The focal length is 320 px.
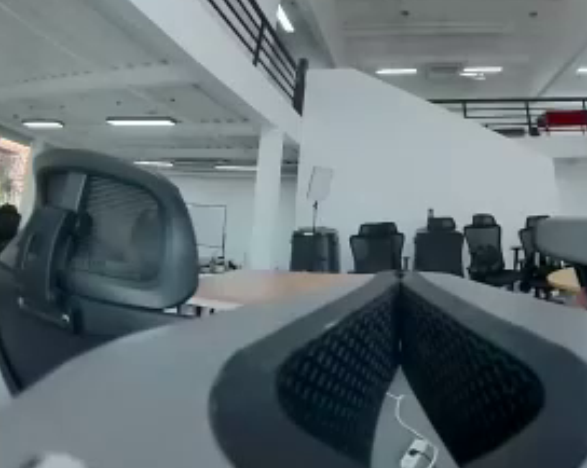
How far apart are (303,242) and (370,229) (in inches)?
33.14

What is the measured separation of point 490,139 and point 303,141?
292.1 centimetres

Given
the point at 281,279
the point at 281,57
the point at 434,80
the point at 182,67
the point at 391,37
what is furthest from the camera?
the point at 434,80

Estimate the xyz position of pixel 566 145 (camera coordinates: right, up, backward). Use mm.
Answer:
(5490, 1462, -4964)

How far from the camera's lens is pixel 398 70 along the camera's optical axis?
8118mm

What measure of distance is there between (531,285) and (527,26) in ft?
23.06

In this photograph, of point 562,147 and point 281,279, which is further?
point 562,147

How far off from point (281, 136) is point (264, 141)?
0.25 meters

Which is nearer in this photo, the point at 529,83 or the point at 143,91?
the point at 143,91

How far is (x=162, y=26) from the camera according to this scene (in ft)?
6.57

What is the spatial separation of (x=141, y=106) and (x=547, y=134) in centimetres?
744.1

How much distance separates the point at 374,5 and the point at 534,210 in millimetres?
5757

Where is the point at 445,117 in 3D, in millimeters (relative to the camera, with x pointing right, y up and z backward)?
(2220, 1660, -4249)

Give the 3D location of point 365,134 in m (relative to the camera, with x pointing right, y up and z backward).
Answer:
(1.050, 1.466, -4.694)

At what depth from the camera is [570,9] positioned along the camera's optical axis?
433.2 centimetres

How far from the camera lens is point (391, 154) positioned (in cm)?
456.8

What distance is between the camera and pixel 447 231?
11.418 ft

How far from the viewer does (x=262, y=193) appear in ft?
13.92

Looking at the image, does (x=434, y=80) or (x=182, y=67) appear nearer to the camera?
(x=182, y=67)

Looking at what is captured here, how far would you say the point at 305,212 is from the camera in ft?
16.38

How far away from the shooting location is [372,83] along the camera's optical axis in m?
4.62

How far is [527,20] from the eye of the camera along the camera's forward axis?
531.7 centimetres

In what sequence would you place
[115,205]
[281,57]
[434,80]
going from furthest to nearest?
[434,80], [281,57], [115,205]
